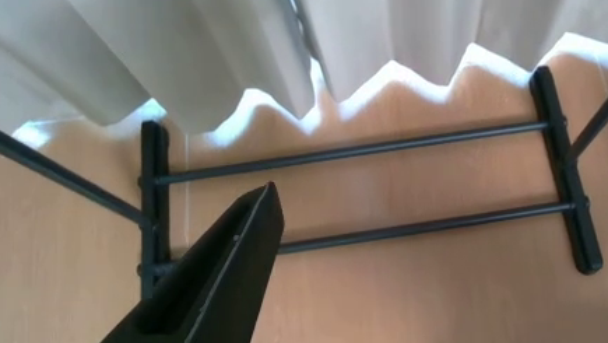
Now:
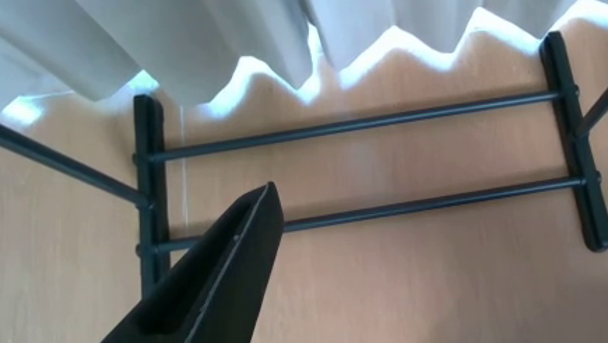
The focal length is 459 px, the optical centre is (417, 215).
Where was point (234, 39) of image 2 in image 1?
[240, 72]
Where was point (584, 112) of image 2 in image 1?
[573, 140]
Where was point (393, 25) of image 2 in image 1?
[391, 60]
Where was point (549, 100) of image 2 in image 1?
[539, 129]
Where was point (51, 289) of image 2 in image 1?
[50, 308]
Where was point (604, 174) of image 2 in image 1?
[592, 199]
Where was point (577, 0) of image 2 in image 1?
[563, 36]
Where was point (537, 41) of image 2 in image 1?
[527, 74]
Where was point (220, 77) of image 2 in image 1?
[225, 107]
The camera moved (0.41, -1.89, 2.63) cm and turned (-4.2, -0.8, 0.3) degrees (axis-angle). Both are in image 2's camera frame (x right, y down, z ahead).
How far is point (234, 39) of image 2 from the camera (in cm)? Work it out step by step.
Match in image 1: (240, 72)
Lens distortion: small
Corrected for the turn = (240, 72) rotated by (4.2, 0.8, -0.3) degrees = (242, 36)
Shift in x = 242 − 234 = 8 px, too small to triangulate
Estimated depth ≈ 74.8 cm
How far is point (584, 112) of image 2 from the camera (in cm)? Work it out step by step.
Match in image 1: (573, 140)
Lens distortion: small
Corrected for the turn = (573, 140) rotated by (4.2, 0.8, -0.3) degrees = (582, 104)
Shift in y = 104 − 112 = -8 px, too small to triangulate
Estimated depth ≈ 83.4 cm
